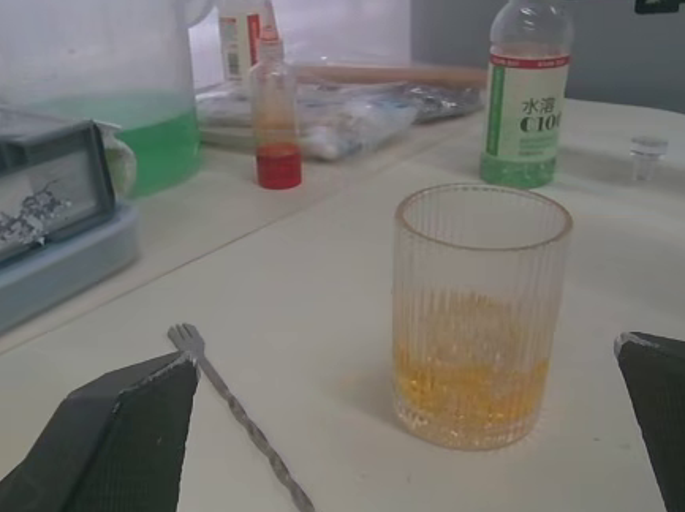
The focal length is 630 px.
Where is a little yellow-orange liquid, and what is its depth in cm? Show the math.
Position in the image: (469, 368)
Edges: (394, 371), (546, 371)
Apparent size = 546 - 394 = 152 px
Physical size: about 6.3 cm
Distance from the camera = focal length * physical size / apparent size = 630 * 6.3 / 152 = 26.1 cm
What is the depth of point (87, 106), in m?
0.462
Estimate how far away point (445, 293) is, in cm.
23.3
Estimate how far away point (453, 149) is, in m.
0.593
